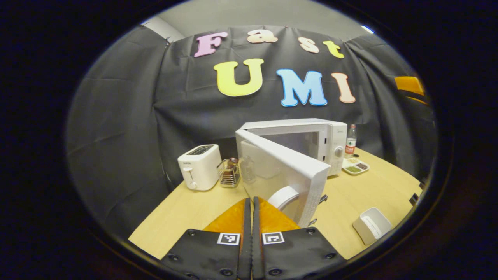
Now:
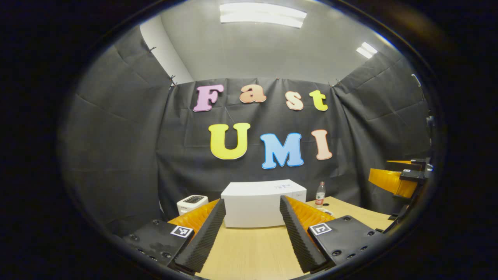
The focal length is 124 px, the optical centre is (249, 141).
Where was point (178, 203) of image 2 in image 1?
[180, 157]
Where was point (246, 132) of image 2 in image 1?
[259, 67]
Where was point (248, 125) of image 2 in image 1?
[261, 60]
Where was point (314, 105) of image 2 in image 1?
[330, 52]
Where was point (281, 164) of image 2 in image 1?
[303, 102]
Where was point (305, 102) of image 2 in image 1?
[320, 48]
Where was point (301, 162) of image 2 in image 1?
[324, 102]
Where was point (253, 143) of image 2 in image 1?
[268, 78]
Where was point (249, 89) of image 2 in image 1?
[257, 33]
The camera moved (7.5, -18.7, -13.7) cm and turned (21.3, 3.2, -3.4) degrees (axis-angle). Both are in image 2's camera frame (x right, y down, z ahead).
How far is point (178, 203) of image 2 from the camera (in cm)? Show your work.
In image 1: (180, 157)
Lens distortion: too large to triangulate
Depth by eye ≈ 54.6 cm
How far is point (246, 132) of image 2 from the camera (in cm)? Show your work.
In image 1: (259, 67)
Lens distortion: too large to triangulate
Depth by eye ≈ 102.3 cm
